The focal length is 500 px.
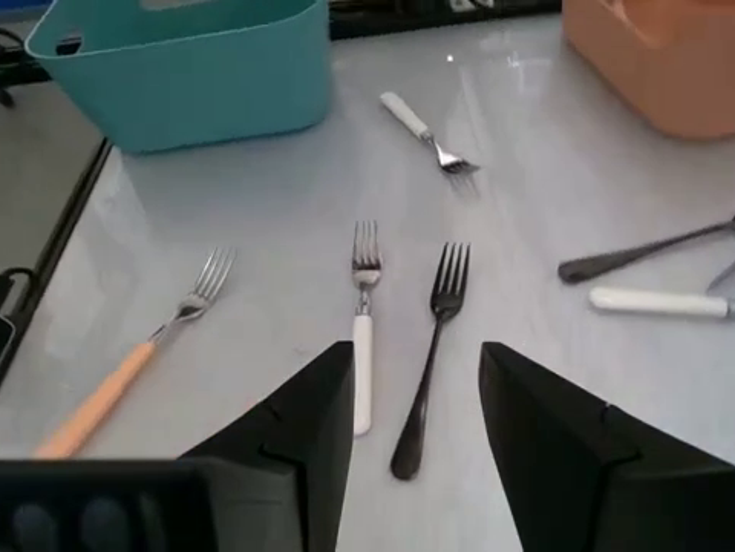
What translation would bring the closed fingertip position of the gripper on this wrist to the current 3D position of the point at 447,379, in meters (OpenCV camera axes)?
(0.040, 0.048, 0.211)

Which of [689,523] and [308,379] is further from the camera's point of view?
[308,379]

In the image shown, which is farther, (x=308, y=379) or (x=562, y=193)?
(x=562, y=193)

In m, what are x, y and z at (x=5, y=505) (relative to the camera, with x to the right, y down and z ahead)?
(-0.025, 0.016, 0.034)

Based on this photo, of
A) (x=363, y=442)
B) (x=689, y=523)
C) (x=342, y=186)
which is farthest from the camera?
(x=342, y=186)

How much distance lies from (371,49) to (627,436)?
23.99 inches

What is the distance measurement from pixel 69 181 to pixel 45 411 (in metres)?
0.267

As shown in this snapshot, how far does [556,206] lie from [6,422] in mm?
441

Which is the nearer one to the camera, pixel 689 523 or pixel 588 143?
pixel 689 523

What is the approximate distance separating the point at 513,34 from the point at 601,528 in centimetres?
62.3

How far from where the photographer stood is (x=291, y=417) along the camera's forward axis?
70 mm

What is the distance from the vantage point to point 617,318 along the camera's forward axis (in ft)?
1.084

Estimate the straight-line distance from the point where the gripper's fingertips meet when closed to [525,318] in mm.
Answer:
252

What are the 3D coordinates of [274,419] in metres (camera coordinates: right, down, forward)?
(-0.013, 0.020, 0.069)

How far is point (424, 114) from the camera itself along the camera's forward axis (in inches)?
19.91

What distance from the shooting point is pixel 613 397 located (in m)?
0.293

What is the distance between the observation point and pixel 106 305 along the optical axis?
403 millimetres

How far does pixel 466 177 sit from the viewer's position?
0.441 metres

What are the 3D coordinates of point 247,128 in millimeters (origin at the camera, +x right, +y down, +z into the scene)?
(-118, -145, 490)

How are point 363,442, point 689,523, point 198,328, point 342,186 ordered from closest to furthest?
point 689,523
point 363,442
point 198,328
point 342,186

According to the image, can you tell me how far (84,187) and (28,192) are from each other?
6.6cm

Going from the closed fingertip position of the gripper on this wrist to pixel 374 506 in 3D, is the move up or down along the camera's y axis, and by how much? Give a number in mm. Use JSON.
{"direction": "down", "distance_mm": 109}

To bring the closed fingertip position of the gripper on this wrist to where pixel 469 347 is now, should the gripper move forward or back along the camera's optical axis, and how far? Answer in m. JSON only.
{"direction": "forward", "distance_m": 0.224}

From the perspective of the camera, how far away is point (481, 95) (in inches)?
20.20

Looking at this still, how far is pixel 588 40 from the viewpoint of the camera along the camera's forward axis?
495 millimetres

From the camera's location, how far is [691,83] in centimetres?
39.2

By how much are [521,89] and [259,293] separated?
342mm
